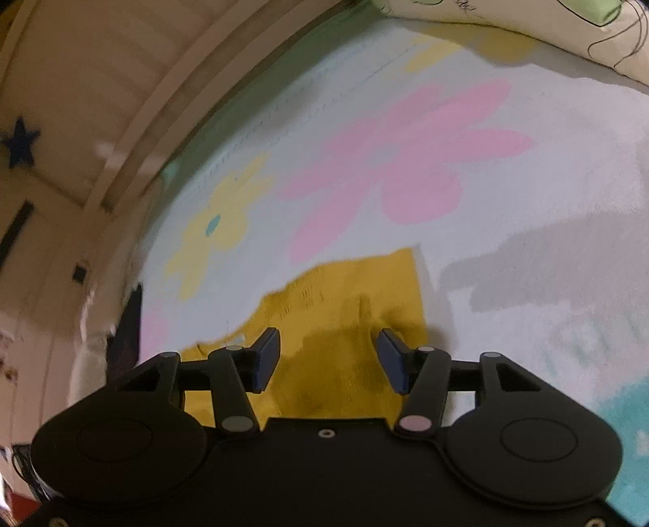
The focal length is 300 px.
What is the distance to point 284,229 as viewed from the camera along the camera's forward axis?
368 mm

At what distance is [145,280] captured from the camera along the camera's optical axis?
2.234 ft

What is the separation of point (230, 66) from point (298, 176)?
0.67 m

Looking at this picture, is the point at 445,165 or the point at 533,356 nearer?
the point at 533,356

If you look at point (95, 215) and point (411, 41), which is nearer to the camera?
point (411, 41)

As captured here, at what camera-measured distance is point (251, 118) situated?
665mm

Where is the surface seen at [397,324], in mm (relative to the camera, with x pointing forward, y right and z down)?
(204, 47, 39)

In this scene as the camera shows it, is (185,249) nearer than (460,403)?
No

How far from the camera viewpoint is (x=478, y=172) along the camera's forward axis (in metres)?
0.23

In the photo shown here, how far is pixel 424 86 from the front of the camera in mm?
316

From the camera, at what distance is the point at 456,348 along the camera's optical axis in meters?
0.18

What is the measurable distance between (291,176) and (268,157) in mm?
113

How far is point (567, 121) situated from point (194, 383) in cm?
31.4

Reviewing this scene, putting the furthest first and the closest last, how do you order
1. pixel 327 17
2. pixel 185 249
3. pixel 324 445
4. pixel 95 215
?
pixel 95 215 → pixel 327 17 → pixel 185 249 → pixel 324 445

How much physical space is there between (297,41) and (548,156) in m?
0.87

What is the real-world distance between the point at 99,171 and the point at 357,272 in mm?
1234

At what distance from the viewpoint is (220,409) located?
0.06 metres

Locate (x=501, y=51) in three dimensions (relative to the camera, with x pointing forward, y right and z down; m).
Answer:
(0.253, 0.210, -0.265)

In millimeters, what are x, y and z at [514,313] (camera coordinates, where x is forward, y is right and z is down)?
(167, 119, 28)

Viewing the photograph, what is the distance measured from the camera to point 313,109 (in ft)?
1.55

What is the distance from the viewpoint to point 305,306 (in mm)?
260

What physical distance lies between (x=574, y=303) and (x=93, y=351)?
0.98 metres

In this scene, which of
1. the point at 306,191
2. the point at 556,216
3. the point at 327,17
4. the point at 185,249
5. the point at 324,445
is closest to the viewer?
the point at 324,445
